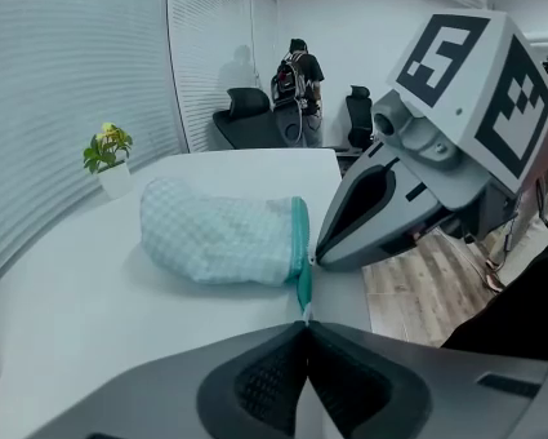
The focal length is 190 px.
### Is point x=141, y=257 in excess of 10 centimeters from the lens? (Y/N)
Y

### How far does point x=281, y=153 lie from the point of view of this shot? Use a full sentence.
The distance from the camera to point x=281, y=153 comes out to 53.6 centimeters.

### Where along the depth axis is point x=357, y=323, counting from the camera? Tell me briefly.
The photo places point x=357, y=323 at a depth of 12.4 centimeters.

